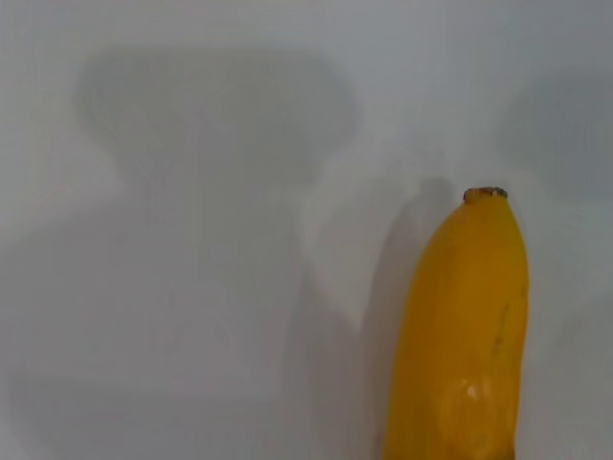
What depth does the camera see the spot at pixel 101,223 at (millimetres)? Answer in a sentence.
The camera sees the spot at pixel 101,223 at a depth of 226 millimetres.
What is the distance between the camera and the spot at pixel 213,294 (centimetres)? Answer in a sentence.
The distance between the lens and the spot at pixel 213,294 is 22.8 centimetres.
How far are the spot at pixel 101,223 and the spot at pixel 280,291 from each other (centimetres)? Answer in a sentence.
Taking depth into account, the spot at pixel 101,223 and the spot at pixel 280,291 are 7.4 centimetres apart.
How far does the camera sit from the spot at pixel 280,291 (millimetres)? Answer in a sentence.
Looking through the camera, the spot at pixel 280,291 is about 232 millimetres away.
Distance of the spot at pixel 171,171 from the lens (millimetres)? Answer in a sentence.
The spot at pixel 171,171 is at a depth of 233 millimetres.
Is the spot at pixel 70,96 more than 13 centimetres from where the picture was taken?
Yes
